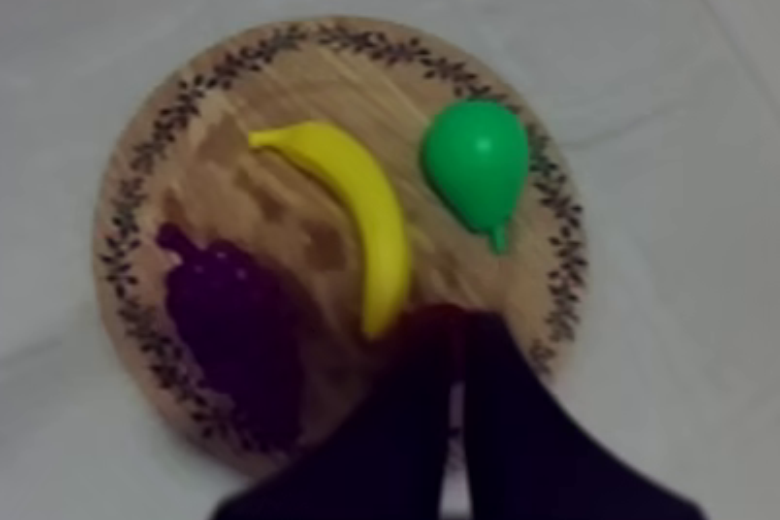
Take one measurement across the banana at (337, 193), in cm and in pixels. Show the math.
Real size ≈ 12.5 cm
Opposite edges: (297, 125), (402, 302)
Apparent size = √((402 - 297)² + (302 - 125)²) = 206 px
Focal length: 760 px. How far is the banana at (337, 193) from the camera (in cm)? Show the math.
Distance = focal length × real size / apparent size = 760 × 12.5 / 206 = 46.1 cm
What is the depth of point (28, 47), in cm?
43.8
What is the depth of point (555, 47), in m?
0.540
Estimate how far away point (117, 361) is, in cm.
39.2
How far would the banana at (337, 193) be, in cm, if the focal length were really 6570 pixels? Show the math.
Distance = focal length × real size / apparent size = 6570 × 12.5 / 206 = 398.7 cm
